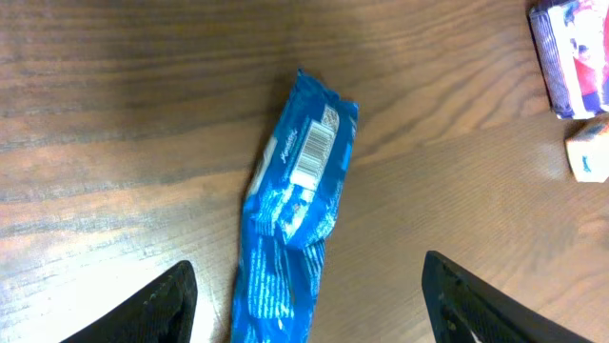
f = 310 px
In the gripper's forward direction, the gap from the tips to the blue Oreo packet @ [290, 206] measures 0.072m.
